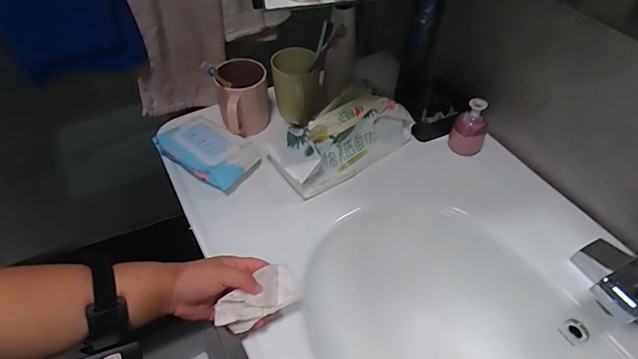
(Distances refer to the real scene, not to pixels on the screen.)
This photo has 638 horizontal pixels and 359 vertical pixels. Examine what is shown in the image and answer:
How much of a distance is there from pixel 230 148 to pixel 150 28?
0.217 m

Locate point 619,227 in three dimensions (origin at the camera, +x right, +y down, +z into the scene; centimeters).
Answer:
(41.5, 6.7, 57.1)

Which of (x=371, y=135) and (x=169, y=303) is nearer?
(x=169, y=303)

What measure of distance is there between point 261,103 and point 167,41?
0.170m

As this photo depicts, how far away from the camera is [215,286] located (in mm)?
449

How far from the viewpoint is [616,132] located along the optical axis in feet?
1.725

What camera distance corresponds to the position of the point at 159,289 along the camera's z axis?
1.405 ft

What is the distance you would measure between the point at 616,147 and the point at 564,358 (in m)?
0.303

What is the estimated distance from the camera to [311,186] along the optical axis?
0.626m

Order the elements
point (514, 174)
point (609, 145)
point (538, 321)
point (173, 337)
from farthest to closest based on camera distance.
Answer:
point (173, 337) → point (514, 174) → point (538, 321) → point (609, 145)

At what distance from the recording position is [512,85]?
0.646 m

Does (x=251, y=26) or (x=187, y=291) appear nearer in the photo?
(x=187, y=291)

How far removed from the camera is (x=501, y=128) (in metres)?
0.702

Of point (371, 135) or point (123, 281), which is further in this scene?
point (371, 135)

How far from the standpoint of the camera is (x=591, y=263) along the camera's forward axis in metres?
0.541

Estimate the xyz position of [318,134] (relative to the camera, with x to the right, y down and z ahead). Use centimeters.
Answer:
(-0.1, -6.4, 59.4)

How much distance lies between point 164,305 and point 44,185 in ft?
5.488

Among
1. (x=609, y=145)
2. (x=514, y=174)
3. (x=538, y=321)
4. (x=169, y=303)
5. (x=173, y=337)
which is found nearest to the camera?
(x=169, y=303)

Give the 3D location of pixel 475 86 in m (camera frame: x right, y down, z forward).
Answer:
(0.262, -0.156, 0.694)

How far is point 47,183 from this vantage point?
1.777 m

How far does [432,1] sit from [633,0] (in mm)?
1599

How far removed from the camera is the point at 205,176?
61.1 cm

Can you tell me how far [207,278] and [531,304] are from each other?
0.479 m
